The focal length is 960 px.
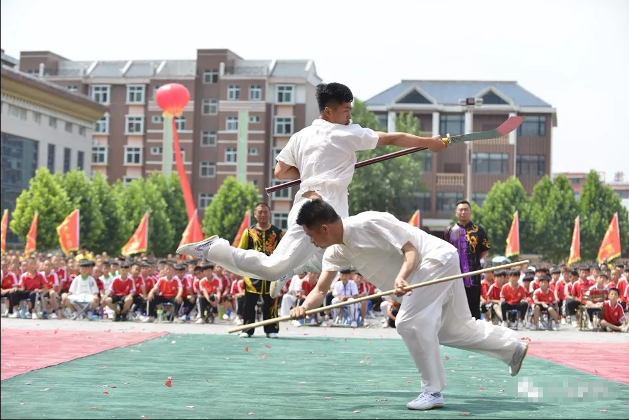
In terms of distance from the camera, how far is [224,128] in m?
70.8

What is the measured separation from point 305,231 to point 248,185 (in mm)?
58026

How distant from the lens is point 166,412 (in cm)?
577

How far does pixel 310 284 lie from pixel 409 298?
14715 mm

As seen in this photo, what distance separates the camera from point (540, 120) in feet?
231

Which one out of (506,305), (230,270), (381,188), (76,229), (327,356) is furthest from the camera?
(381,188)

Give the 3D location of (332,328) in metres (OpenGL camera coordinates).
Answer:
(0.33, -2.22, -17.95)

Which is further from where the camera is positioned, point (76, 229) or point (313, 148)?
point (76, 229)

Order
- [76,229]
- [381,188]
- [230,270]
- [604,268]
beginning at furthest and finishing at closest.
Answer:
[381,188] > [76,229] > [604,268] > [230,270]

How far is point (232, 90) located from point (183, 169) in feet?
95.5

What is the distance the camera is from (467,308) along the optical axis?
21.6 feet

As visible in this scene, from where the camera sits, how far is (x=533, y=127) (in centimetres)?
7050

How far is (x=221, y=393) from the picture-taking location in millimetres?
6879

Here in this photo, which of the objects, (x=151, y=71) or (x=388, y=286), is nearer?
(x=388, y=286)

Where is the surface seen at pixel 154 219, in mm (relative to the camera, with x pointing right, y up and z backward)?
(-9730, -553, -58125)

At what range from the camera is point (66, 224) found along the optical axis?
29.3m

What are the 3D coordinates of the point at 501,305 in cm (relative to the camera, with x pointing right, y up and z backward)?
(368, -187, -1883)

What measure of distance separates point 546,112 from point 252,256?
215 feet

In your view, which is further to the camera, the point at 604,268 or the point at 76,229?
the point at 76,229

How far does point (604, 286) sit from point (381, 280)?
13.7 metres

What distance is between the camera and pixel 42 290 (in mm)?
19828

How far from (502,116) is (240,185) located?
65.5ft

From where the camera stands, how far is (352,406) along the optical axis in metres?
6.17
